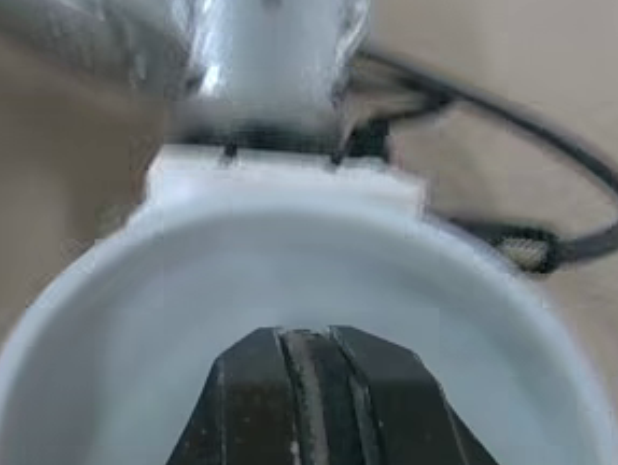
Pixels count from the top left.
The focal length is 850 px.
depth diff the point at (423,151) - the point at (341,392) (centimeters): 19.9
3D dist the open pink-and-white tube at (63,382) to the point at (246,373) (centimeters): 2.0
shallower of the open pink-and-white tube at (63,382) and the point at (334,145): open pink-and-white tube at (63,382)
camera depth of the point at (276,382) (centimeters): 8.4
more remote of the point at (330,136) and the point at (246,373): point at (330,136)
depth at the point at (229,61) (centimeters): 20.2
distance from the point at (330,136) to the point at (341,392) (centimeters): 13.0
